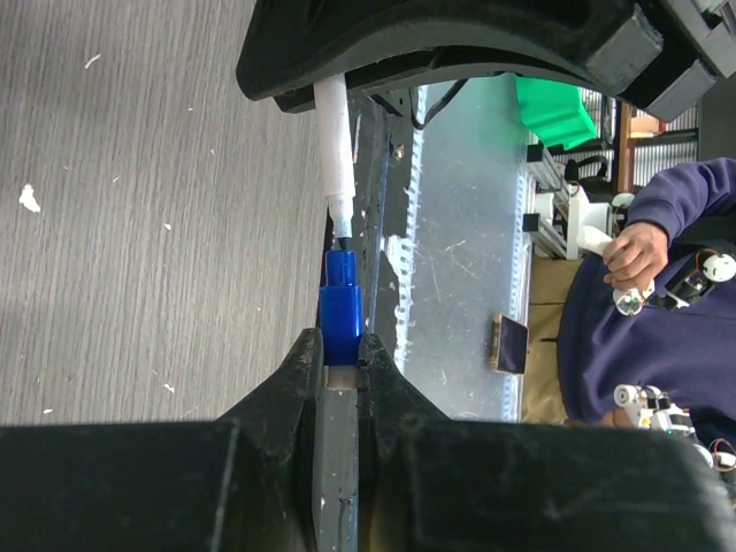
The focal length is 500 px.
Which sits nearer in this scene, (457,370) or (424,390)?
(424,390)

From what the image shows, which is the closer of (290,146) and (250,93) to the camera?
(250,93)

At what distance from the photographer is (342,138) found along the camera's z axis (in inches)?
5.59

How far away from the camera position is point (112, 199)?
0.691 feet

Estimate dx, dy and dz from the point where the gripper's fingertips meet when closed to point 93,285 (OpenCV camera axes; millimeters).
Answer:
(-107, -15, 55)

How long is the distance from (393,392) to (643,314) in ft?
3.236

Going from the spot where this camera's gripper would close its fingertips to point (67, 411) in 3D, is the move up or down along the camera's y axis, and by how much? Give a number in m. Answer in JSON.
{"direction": "down", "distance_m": 0.037}

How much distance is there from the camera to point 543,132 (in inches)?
30.41

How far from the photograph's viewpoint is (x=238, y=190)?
0.275 m

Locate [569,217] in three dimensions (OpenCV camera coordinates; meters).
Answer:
(0.410, -0.118, 1.031)

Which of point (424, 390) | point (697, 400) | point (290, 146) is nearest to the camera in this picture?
point (290, 146)

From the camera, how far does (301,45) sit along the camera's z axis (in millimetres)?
133

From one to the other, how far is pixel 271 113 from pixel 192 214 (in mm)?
88

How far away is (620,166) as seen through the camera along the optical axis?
274.2 centimetres

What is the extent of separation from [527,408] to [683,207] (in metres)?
0.466

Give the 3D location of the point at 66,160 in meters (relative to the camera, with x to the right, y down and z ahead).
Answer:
(-0.121, -0.047, 0.193)

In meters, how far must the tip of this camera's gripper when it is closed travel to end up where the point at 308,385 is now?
0.053

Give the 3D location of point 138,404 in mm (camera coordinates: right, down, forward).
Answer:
(-106, 59, 224)

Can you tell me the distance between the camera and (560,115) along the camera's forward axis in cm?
71.0

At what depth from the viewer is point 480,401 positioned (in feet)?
2.118

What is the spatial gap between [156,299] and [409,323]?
0.889ft

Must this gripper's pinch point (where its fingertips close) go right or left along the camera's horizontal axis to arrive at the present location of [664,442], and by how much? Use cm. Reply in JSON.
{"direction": "right", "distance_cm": 3.0}

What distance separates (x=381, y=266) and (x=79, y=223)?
24.9 cm

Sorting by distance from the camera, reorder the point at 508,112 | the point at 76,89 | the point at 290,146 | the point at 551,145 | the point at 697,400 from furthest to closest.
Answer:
the point at 697,400, the point at 551,145, the point at 508,112, the point at 290,146, the point at 76,89

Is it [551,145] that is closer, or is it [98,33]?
[98,33]

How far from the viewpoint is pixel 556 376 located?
98.4cm

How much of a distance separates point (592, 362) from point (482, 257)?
45.1 cm
